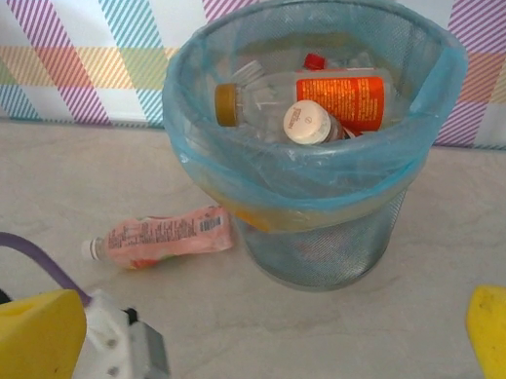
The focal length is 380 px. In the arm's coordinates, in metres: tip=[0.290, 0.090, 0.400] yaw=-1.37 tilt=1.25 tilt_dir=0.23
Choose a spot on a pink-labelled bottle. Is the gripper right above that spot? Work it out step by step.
Pink-labelled bottle: at (161, 236)
Spot straight below the gripper: below the picture
Gap right in the picture ≈ -0.174 m
Gap up in the picture ≈ 0.255 m
Picture right, in the arm's axes = (cos(yaw), sin(yaw)) = (cos(-1.37), sin(-1.37)) = (0.199, -0.980)
Picture up, in the arm's axes = (-sin(yaw), cos(yaw)) = (0.980, 0.199)
Move = gap right × picture right + gap up × picture up = -0.174 × (0.199, -0.980) + 0.255 × (0.980, 0.199) = (0.215, 0.221) m
Target = tip + move = (0.290, 0.090) + (0.215, 0.221) = (0.505, 0.311) m
Length of the move = √(0.215² + 0.221²) = 0.308 m
Lined up (within 0.02 m)? 0.308 ≥ 0.02, so no
